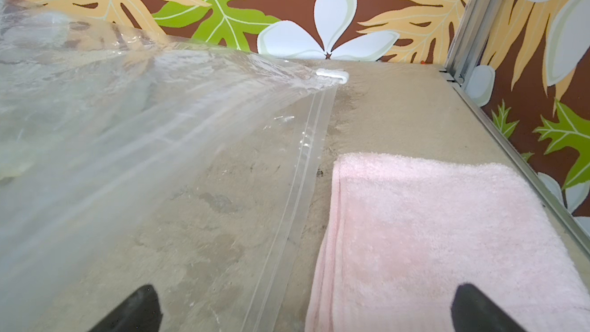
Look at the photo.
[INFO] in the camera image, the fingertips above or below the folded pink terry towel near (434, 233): below
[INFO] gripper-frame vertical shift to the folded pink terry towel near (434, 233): 6.2 cm down
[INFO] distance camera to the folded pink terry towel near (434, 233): 20.4 cm
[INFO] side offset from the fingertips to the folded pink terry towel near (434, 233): 8.7 cm to the right
